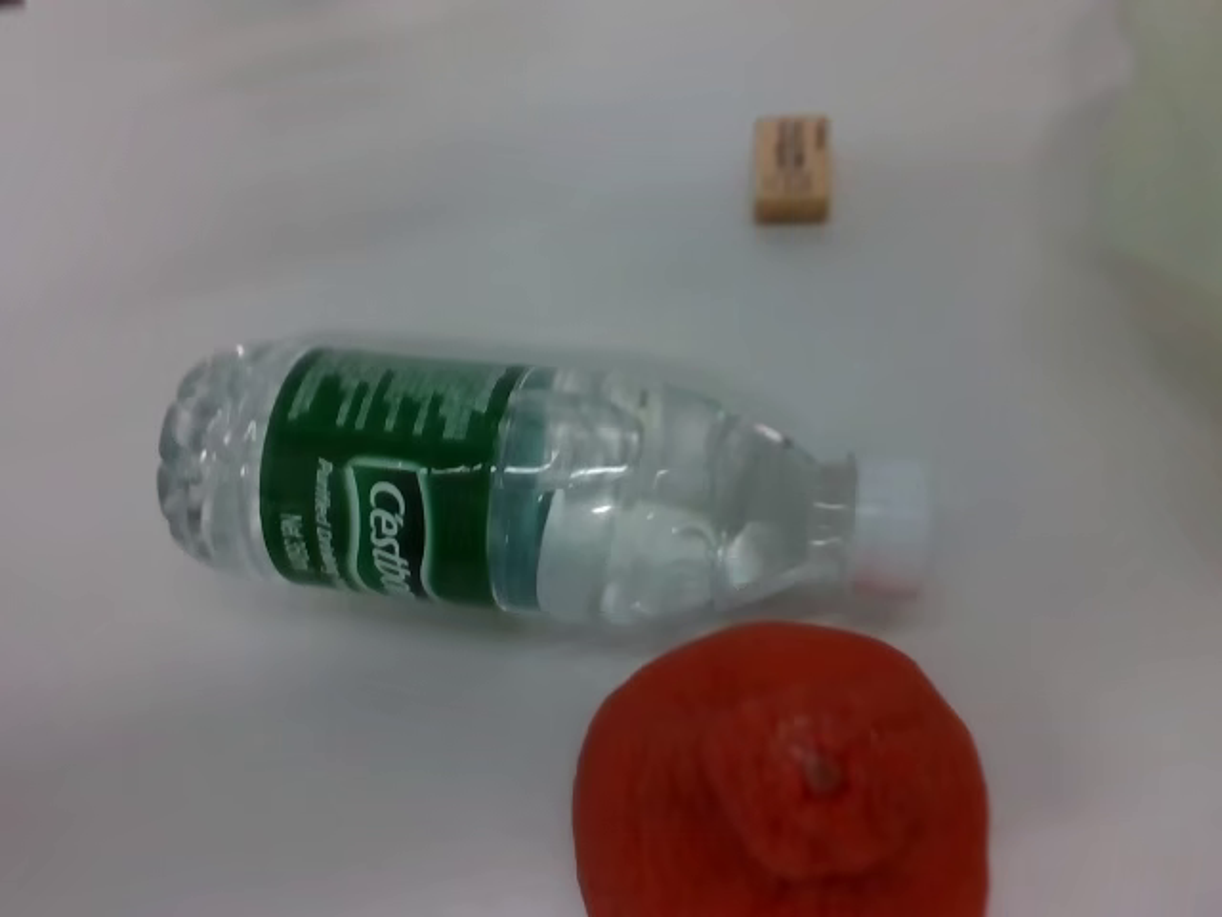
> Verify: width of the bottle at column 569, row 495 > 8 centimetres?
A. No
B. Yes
A. No
